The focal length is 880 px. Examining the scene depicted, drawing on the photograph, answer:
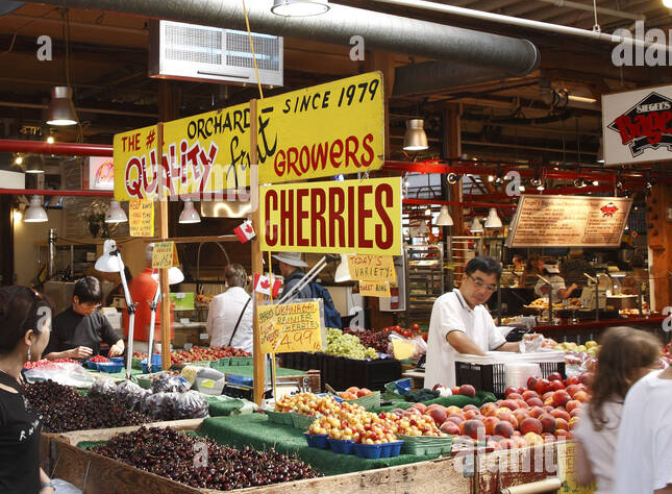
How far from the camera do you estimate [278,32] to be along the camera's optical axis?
7.47 metres

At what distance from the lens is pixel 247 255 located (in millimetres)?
17080

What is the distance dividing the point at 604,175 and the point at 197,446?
36.9ft

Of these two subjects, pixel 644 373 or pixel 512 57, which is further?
pixel 512 57

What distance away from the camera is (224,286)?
15610 millimetres

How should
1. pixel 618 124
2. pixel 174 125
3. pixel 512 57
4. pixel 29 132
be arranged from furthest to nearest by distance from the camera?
1. pixel 29 132
2. pixel 618 124
3. pixel 512 57
4. pixel 174 125

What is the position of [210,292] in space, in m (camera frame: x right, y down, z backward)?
(-2.16, 0.78, -15.06)

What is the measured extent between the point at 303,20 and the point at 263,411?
3.56 m

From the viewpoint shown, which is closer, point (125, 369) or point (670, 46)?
point (125, 369)

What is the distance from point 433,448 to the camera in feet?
13.3

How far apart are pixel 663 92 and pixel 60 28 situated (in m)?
7.02

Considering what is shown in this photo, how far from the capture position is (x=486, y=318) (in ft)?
22.0

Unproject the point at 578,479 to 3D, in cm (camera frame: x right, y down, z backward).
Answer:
(105, 103, -415)

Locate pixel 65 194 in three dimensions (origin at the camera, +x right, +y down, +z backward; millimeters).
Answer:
(-3140, -611, -9927)

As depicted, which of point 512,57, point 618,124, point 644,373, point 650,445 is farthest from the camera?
point 618,124

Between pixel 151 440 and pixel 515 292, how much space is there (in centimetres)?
1300

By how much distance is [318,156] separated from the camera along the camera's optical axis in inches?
191

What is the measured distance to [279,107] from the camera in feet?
16.8

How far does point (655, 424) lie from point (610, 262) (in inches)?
775

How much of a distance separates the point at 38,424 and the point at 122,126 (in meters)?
14.2

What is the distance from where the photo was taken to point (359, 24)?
773 centimetres

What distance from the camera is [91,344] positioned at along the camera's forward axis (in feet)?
24.7

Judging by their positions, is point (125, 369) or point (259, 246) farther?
point (125, 369)
